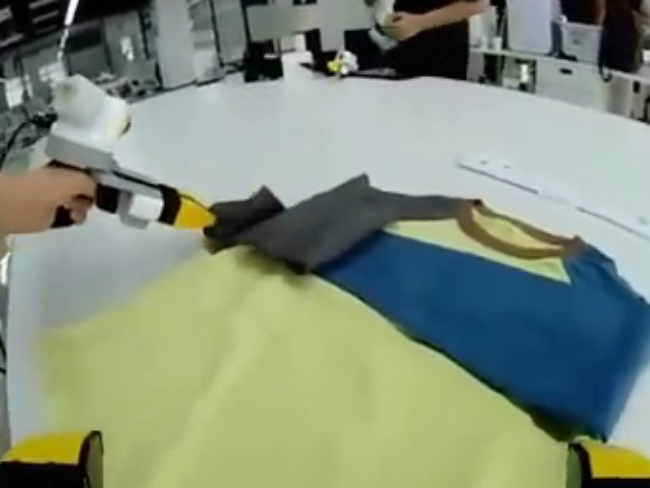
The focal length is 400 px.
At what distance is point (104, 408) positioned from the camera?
0.23m

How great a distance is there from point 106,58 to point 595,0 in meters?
5.38

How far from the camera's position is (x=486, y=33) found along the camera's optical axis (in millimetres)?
2272

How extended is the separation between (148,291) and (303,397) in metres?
0.19

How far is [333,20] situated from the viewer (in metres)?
3.18

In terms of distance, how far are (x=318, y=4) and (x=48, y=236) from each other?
351.0 centimetres

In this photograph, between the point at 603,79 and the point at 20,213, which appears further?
the point at 603,79

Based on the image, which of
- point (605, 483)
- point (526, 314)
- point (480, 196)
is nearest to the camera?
point (605, 483)

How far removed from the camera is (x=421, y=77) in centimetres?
115.0

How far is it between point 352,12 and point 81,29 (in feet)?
12.31

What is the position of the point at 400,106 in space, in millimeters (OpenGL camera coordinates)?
(163, 299, -833)

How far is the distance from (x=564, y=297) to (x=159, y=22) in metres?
5.55

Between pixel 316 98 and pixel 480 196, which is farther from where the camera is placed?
pixel 316 98

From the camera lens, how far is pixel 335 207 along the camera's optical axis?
42.5 centimetres

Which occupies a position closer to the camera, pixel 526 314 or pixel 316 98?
pixel 526 314

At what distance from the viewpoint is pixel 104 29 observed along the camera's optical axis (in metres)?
4.24

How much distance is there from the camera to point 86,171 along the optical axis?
0.32 m

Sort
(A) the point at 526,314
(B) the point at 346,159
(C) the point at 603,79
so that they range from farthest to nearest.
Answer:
(C) the point at 603,79
(B) the point at 346,159
(A) the point at 526,314

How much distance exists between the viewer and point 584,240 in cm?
34.1

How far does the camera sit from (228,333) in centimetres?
28.3

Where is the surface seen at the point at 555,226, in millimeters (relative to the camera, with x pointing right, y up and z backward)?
(237, 18, -369)

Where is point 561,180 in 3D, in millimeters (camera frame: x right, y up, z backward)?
(306, 83, -458)

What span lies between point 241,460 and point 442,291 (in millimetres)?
189
